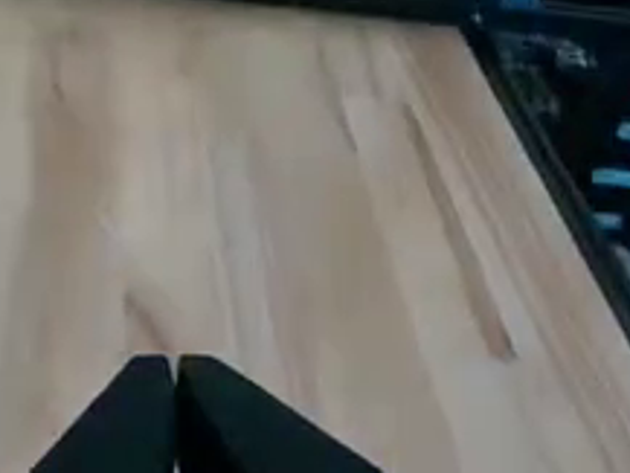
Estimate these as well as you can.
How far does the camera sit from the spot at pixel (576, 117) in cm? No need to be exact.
79 centimeters.
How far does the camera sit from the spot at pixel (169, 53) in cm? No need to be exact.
62 centimeters.
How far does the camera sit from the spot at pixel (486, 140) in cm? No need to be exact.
63 centimeters.
